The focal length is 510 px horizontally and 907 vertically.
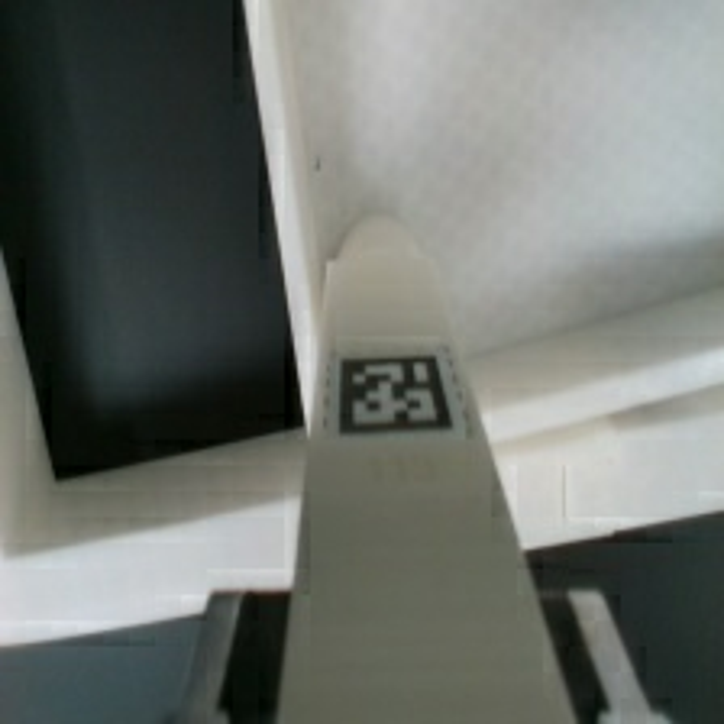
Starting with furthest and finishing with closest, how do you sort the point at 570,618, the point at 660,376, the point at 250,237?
the point at 250,237 > the point at 660,376 > the point at 570,618

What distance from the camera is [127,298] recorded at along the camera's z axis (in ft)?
0.607

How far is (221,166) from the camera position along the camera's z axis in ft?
0.571

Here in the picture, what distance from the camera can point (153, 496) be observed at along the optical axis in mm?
183

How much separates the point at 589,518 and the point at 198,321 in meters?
0.139

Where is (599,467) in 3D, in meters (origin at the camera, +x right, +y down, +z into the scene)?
(0.073, 0.020, 0.162)

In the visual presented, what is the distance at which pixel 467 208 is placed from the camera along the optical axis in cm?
17.2

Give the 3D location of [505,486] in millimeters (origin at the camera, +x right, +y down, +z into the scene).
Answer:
(45, 24, 165)

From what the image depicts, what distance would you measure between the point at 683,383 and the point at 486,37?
0.281 ft

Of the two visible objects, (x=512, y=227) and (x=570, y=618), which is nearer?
(x=570, y=618)

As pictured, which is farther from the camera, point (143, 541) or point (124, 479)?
point (124, 479)

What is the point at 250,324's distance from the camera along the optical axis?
0.609ft

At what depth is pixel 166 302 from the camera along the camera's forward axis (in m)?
0.185

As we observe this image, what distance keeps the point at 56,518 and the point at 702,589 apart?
248mm

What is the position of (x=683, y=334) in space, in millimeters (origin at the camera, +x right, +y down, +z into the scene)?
(102, -4, 166)

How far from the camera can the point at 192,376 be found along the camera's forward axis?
7.50 inches

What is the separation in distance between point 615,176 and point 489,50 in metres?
0.048

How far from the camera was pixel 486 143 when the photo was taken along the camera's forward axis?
0.167 m

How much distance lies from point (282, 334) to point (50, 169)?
0.278 feet

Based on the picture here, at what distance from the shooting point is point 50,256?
0.182m

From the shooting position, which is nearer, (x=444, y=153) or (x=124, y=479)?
(x=444, y=153)

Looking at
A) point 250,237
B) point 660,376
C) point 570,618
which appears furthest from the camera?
point 250,237

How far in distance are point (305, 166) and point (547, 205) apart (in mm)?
81
